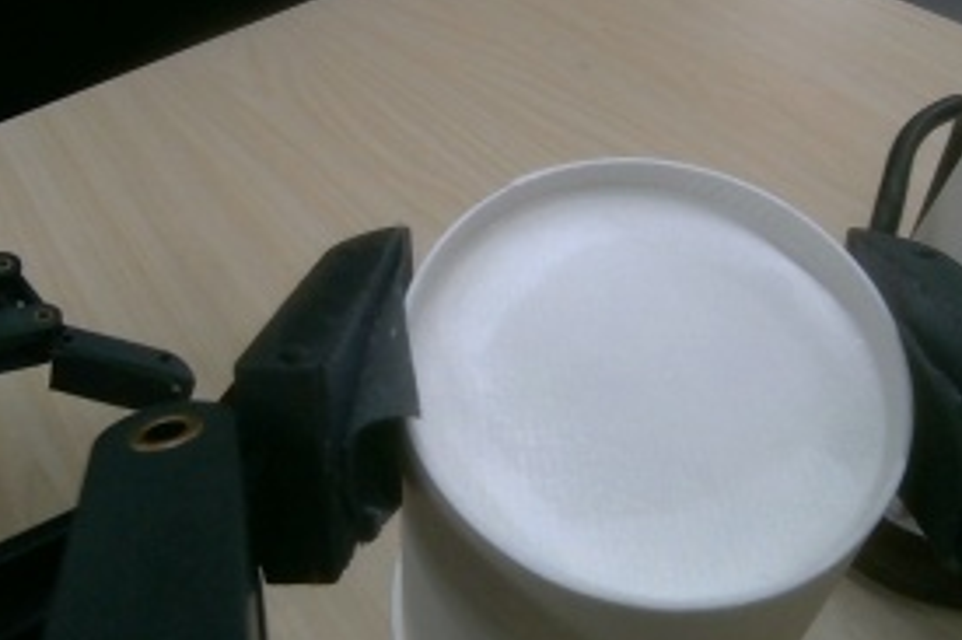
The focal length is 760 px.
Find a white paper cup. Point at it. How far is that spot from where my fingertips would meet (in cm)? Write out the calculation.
Where the fingertips would meet: at (615, 271), depth ≈ 11.2 cm
White paper cup: at (662, 431), depth ≈ 7.7 cm
Ahead = object depth − fingertip depth = 7.7 − 11.2 = -3.5 cm
Right of the fingertips ≈ 0.2 cm
Down from the fingertips ≈ 1.4 cm
Total distance = √(ahead² + right² + down²) = √((-3.5)² + 0.2² + 1.4²) = 3.8 cm
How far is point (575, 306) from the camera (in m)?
0.086
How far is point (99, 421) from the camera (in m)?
0.292
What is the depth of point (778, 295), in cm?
8.7
